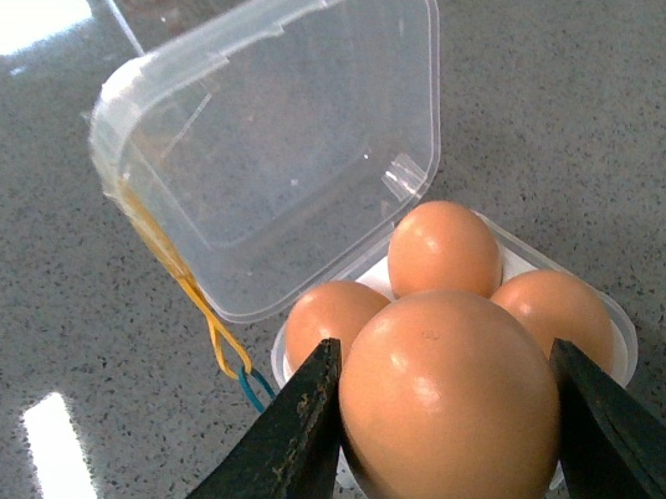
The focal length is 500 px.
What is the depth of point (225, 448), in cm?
19.6
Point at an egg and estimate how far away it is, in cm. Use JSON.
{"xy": [450, 401], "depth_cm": 7.8}
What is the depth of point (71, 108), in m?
0.406
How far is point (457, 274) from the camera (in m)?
0.166
